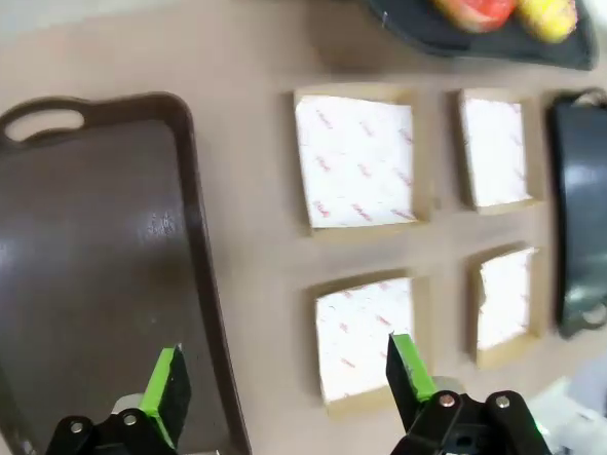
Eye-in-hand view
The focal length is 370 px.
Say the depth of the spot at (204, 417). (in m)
0.347
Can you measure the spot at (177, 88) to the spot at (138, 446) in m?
0.314
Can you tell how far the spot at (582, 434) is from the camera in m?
0.540
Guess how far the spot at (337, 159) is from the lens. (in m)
0.365
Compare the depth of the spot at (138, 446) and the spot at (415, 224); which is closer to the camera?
spot at (138, 446)
